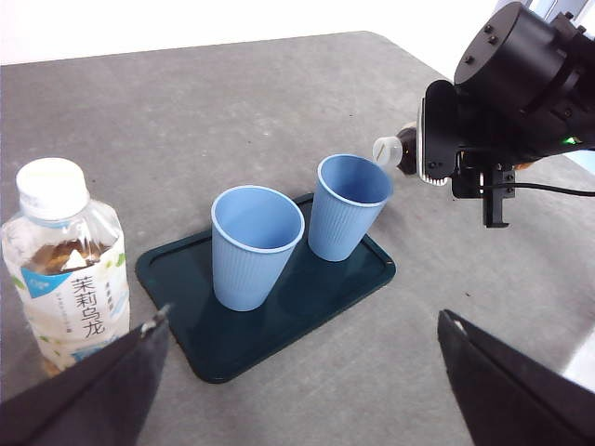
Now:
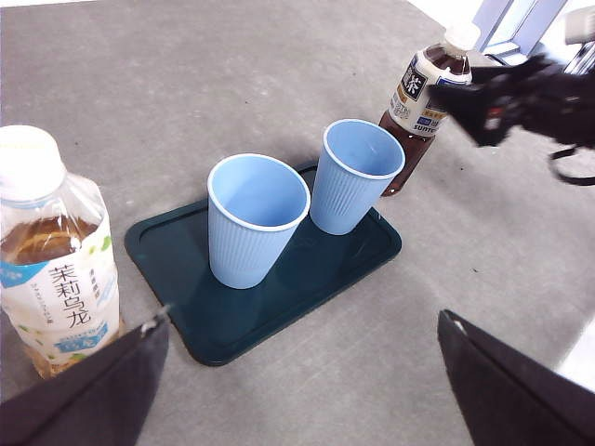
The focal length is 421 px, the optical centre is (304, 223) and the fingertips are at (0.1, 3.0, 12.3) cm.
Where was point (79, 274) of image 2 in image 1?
[97, 286]
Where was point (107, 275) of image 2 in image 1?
[120, 289]
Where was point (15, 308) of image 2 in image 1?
[39, 319]
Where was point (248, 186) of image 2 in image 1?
[248, 213]
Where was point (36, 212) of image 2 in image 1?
[62, 232]
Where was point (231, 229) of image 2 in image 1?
[232, 252]
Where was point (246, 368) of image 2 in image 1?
[247, 385]
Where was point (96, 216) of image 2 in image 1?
[113, 235]
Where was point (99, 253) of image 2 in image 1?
[114, 267]
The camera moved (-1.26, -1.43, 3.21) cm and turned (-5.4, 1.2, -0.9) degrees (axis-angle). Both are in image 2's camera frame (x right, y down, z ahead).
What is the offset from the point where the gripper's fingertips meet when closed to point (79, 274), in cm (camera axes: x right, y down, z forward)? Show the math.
In image 1: (97, 286)
Lens distortion: small
With the camera's turn undone = (97, 286) rotated by (5.4, -1.2, 0.9) degrees = (87, 243)
Parallax in y = 243 - 274 = -31 px
Pixels from centre = 243 - 223 = 20 px
Depth = (focal length * move down - pixels from centre * move ahead) / parallax = (421 * (-1.43) - 20 * 3.21) / (-31) = (-602.03 - 64.2) / (-31) = -666.23 / (-31) = 21.5 cm
Right of the camera = (x - centre x) * depth / focal length = (79 - 304) * 21.5 / 421 = -11.5 cm
Down from the camera = (y - centre y) * depth / focal length = (274 - 223) * 21.5 / 421 = 2.6 cm
Offset = (right, down, depth) - fingertips = (-11.5, 2.6, 21.5) - (0.1, 3.0, 12.3) = (-11.6, -0.4, 9.2) cm
Is that point where the fingertips would close? no
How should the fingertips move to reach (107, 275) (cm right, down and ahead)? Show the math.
In image 1: (120, 289)
Lens distortion: small
With the camera's turn undone = (120, 289) rotated by (5.4, -1.2, 0.9) degrees = (111, 246)
Parallax in y = 246 - 275 = -29 px
Pixels from centre = 246 - 223 = 23 px
Depth = (focal length * move down - pixels from centre * move ahead) / parallax = (421 * (-1.43) - 23 * 3.21) / (-29) = (-602.03 - 73.83) / (-29) = -675.86 / (-29) = 23.3 cm
Right of the camera = (x - centre x) * depth / focal length = (107 - 304) * 23.3 / 421 = -10.9 cm
Down from the camera = (y - centre y) * depth / focal length = (275 - 223) * 23.3 / 421 = 2.9 cm
Offset = (right, down, depth) - fingertips = (-10.9, 2.9, 23.3) - (0.1, 3.0, 12.3) = (-11.0, -0.1, 11.0) cm
Is that point where the fingertips would close? no
